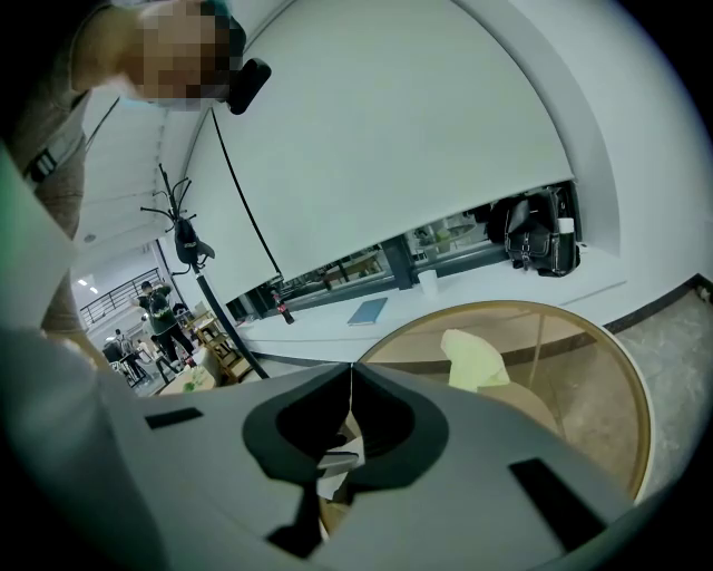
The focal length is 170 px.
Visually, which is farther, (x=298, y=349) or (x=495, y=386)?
(x=298, y=349)

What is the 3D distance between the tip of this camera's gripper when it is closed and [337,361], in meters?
1.040

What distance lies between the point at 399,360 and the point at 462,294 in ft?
1.276

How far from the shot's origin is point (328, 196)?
79.1 centimetres

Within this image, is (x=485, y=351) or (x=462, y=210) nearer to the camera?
(x=485, y=351)

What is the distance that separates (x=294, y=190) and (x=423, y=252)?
0.898 m

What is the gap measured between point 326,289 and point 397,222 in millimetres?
1138

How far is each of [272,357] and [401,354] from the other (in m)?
1.584

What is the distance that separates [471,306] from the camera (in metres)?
0.430

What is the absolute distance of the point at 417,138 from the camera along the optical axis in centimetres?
51.9

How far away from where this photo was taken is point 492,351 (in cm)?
21.1

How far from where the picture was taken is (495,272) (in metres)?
0.604

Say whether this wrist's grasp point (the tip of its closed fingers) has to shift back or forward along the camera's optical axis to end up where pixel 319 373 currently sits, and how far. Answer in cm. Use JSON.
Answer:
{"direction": "back", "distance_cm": 1.9}

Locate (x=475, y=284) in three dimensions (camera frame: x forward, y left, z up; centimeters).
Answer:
(60.9, -50.2, -0.6)

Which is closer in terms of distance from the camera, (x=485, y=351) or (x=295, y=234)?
(x=485, y=351)

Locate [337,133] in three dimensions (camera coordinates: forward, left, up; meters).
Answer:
(0.628, 0.077, 0.697)

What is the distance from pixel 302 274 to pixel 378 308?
571mm

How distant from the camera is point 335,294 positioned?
1195mm

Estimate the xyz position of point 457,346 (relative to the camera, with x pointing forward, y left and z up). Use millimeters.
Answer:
(265, -186, -113)

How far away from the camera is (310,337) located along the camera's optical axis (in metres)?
1.042

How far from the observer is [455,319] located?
446mm

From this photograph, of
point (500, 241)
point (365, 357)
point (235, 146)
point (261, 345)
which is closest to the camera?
point (365, 357)

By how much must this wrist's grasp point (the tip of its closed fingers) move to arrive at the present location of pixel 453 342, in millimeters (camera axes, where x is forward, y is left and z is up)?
(169, -192, -57)

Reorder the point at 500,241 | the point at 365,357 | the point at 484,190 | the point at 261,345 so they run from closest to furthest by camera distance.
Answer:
1. the point at 365,357
2. the point at 484,190
3. the point at 500,241
4. the point at 261,345

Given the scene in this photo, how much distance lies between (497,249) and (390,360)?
2.408 ft

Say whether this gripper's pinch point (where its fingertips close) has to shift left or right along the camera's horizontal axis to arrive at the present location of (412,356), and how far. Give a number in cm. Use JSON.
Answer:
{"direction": "right", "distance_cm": 16.8}

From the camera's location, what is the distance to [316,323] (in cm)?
100.8
